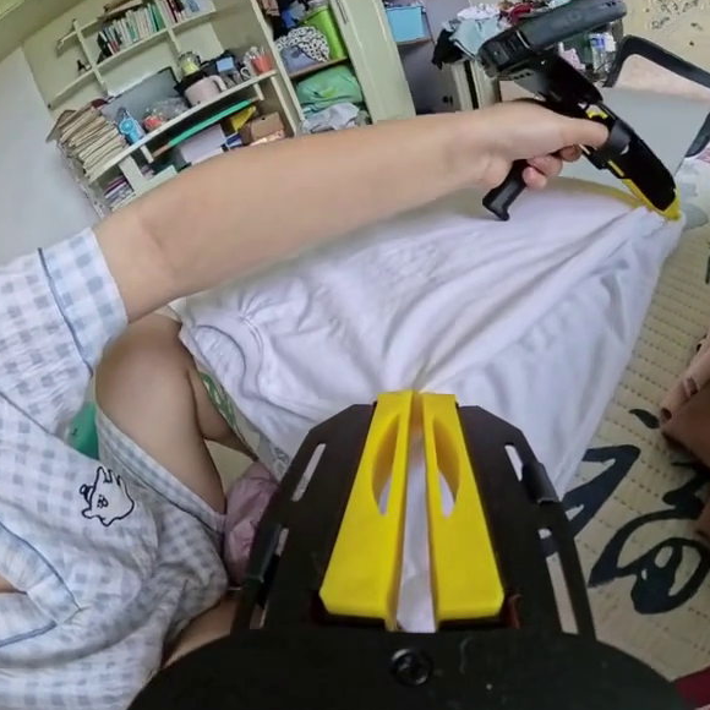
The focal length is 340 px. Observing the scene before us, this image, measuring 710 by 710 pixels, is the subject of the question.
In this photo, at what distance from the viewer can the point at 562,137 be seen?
20.5 centimetres

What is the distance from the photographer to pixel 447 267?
10.89 inches

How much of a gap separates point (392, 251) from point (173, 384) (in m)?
0.36

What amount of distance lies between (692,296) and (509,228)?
17.1 cm

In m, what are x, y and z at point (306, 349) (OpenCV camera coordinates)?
(-0.039, -0.005, 0.278)

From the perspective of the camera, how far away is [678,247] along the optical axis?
0.23 meters

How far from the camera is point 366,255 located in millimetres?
340

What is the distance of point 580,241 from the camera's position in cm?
24.3

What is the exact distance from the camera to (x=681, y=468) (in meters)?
0.13

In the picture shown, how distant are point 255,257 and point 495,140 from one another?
198 mm

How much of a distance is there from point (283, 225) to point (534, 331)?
0.19 metres

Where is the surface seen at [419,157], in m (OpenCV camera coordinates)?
(0.040, -0.141, 0.223)

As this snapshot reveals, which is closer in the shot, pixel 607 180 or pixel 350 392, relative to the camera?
pixel 350 392

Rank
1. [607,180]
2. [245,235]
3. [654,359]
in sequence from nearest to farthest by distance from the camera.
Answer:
[654,359] → [245,235] → [607,180]

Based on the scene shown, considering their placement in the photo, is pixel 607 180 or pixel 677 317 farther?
pixel 607 180

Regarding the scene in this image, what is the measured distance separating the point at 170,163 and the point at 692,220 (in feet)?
9.01

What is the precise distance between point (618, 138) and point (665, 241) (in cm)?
10.6

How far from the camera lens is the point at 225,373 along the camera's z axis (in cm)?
32.6

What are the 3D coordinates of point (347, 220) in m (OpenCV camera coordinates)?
(-0.008, -0.100, 0.254)

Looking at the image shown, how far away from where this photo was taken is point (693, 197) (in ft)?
0.89

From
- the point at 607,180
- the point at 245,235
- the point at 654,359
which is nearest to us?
the point at 654,359

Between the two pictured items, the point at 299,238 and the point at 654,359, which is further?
the point at 299,238

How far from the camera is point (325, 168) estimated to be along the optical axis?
22.3cm
